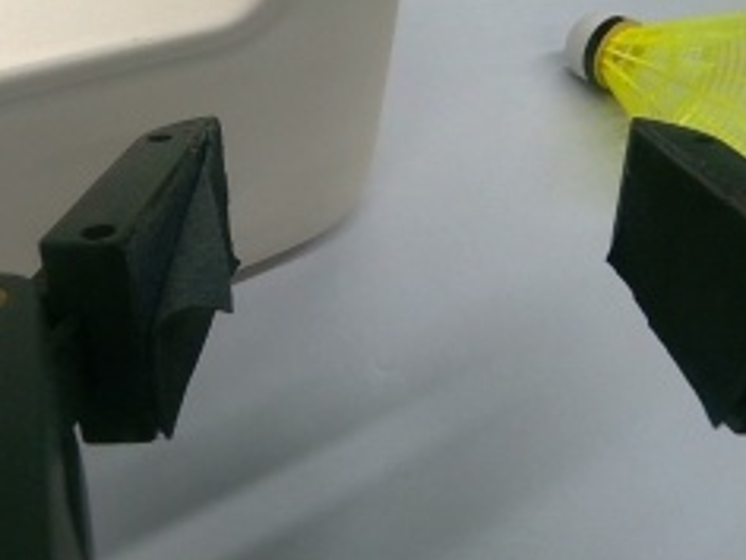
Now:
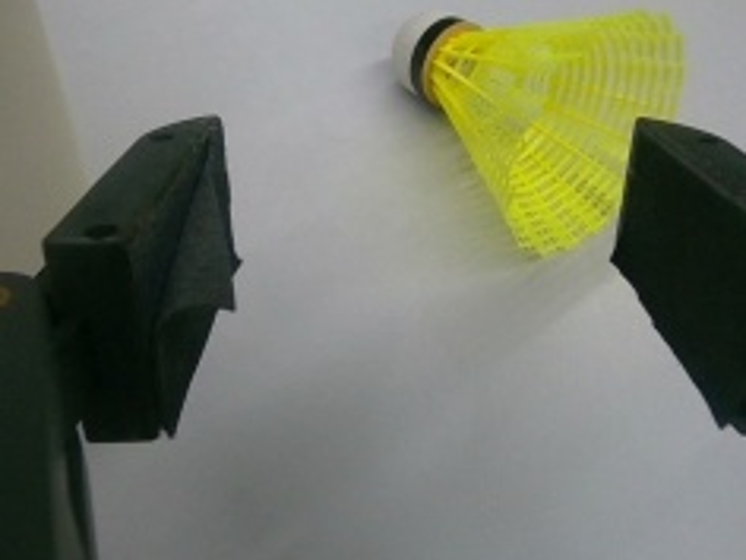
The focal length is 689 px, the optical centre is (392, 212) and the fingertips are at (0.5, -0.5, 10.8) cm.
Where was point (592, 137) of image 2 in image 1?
[731, 118]
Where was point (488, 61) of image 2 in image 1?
[649, 52]
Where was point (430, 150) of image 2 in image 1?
[596, 119]
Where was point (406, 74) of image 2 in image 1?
[579, 61]
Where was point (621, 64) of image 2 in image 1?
out of view
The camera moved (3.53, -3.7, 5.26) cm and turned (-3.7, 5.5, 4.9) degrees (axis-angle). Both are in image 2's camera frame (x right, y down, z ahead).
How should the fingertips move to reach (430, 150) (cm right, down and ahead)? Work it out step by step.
Same point in image 1: (596, 119)
Lens distortion: small
With the camera's turn undone = (596, 119) rotated by (3.7, -5.5, -4.9) degrees = (517, 62)
Shift in y = 62 - 150 = -88 px
Pixels from centre = 62 - 212 = -150 px
Depth = (focal length * move down - pixels from centre * move ahead) / shift = (689 * (-3.7) - (-150) * 5.26) / (-88) = (-2549.3 - (-789)) / (-88) = -1760.3 / (-88) = 20.0 cm
Right of the camera = (x - centre x) * depth / focal length = (430 - 392) * 20.0 / 689 = 1.1 cm
Down from the camera = (y - centre y) * depth / focal length = (150 - 212) * 20.0 / 689 = -1.8 cm
From the fingertips = (right, down, depth) - fingertips = (1.1, -1.8, 20.0) - (0.5, -0.5, 10.8) = (0.6, -1.3, 9.2) cm
Between the fingers? no
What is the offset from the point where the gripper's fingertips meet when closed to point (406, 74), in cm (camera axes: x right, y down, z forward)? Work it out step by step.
Same point in image 1: (579, 61)
Lens distortion: small
With the camera's turn undone = (579, 61) rotated by (3.7, -5.5, -4.9) degrees = (497, 5)
Shift in x = 497 - 406 = 91 px
Pixels from centre = 497 - 392 = 105 px
Depth = (focal length * move right - pixels from centre * move ahead) / shift = (689 * 3.53 - 105 * 5.26) / 91 = (2432.17 - 552.3) / 91 = 1879.87 / 91 = 20.7 cm
Right of the camera = (x - centre x) * depth / focal length = (406 - 392) * 20.7 / 689 = 0.4 cm
Down from the camera = (y - centre y) * depth / focal length = (74 - 212) * 20.7 / 689 = -4.1 cm
From the fingertips = (right, down, depth) - fingertips = (0.4, -4.1, 20.7) - (0.5, -0.5, 10.8) = (-0.1, -3.6, 9.9) cm
Between the fingers? no
